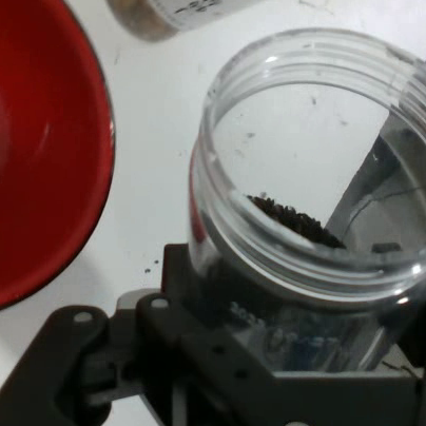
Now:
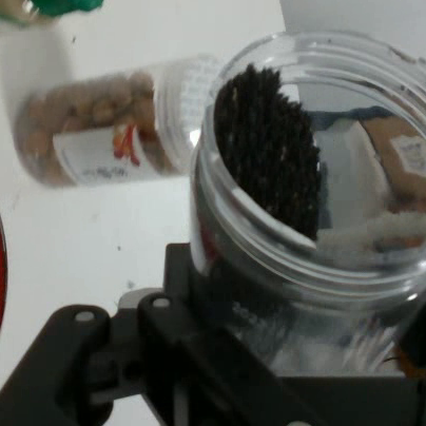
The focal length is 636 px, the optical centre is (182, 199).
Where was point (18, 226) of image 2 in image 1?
[124, 84]
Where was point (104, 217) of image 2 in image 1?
[212, 71]
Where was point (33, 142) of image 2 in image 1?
out of view
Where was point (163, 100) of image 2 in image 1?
out of view
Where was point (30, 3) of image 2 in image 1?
out of view
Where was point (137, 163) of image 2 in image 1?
out of view
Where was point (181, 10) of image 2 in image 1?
out of view
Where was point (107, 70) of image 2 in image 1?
out of view
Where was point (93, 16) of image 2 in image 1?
out of view
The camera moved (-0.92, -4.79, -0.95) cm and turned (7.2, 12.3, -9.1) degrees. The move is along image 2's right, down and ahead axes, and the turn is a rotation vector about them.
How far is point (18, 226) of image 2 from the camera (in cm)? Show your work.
Same point in image 1: (124, 84)
Lens distortion: small
With the camera's turn undone = (124, 84) rotated by (-7.2, -12.3, 9.1) degrees = (-3, 143)
Shift in y = 143 - 226 = -83 px
Pixels from centre = 143 - 199 = -56 px
Depth = (focal length · move down - pixels from centre · move ahead) / shift = (636 · (-4.79) - (-56) · (-0.95)) / (-83) = (-3046.44 - 53.2) / (-83) = -3099.64 / (-83) = 37.3 cm
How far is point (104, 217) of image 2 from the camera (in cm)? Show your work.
Same point in image 1: (212, 71)
Lens distortion: small
With the camera's turn undone = (212, 71) rotated by (-7.2, -12.3, 9.1) degrees = (89, 147)
Shift in y = 147 - 217 = -70 px
Pixels from centre = 147 - 199 = -52 px
Depth = (focal length · move down - pixels from centre · move ahead) / shift = (636 · (-4.79) - (-52) · (-0.95)) / (-70) = (-3046.44 - 49.4) / (-70) = -3095.84 / (-70) = 44.2 cm
